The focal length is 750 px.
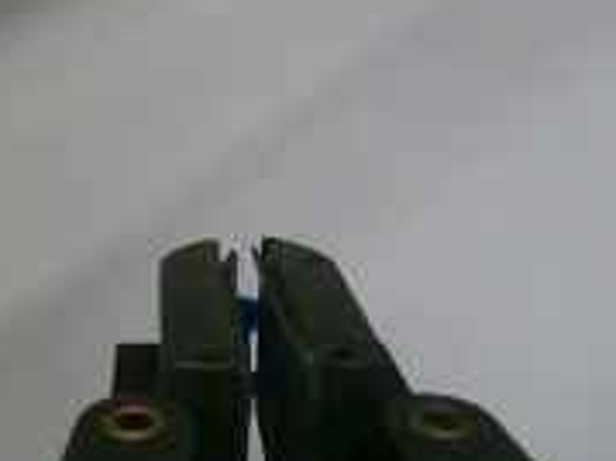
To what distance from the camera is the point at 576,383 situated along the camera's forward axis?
16.1 centimetres

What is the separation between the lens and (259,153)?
7.08 inches

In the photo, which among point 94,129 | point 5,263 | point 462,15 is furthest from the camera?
point 462,15

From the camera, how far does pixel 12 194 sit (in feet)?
0.53

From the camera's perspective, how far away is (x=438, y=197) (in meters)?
0.18

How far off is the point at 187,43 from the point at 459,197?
7.9 cm

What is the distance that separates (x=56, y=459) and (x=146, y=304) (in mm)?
37

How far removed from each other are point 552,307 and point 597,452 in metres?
0.03

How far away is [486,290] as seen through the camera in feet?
0.56

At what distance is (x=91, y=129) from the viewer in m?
0.18

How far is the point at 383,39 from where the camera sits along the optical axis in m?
0.21

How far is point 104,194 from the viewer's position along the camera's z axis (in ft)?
0.55

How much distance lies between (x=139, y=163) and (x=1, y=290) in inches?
1.75

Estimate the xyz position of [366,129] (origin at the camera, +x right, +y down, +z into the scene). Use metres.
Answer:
(0.013, -0.025, 0.189)

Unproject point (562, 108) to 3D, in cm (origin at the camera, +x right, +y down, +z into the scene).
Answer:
(6.1, -3.0, 20.2)

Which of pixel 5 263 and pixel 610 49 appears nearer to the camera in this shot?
pixel 5 263

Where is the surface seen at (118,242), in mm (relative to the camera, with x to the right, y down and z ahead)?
(-42, 3, 161)

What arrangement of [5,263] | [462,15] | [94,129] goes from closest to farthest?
[5,263] < [94,129] < [462,15]

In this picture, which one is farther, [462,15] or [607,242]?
[462,15]

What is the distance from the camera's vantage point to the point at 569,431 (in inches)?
6.12

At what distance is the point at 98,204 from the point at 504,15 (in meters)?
0.12

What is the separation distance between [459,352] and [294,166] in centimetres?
5.6

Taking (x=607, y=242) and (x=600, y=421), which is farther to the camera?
(x=607, y=242)
